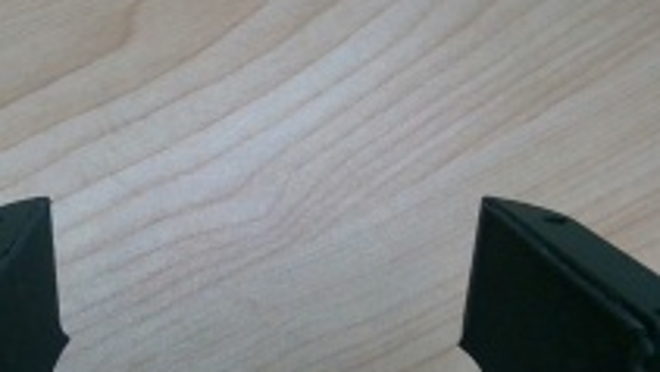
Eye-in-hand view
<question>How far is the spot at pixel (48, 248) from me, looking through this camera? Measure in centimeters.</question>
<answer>It's about 9.8 centimeters away.</answer>
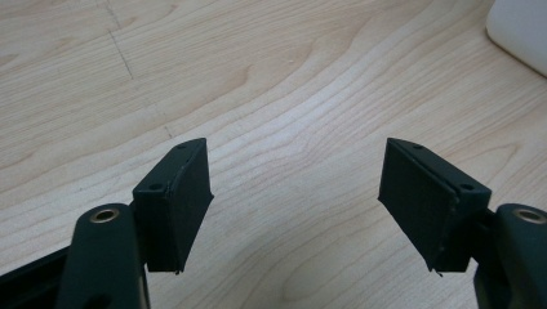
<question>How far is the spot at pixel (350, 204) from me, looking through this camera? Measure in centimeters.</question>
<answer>It's about 13.6 centimeters away.</answer>
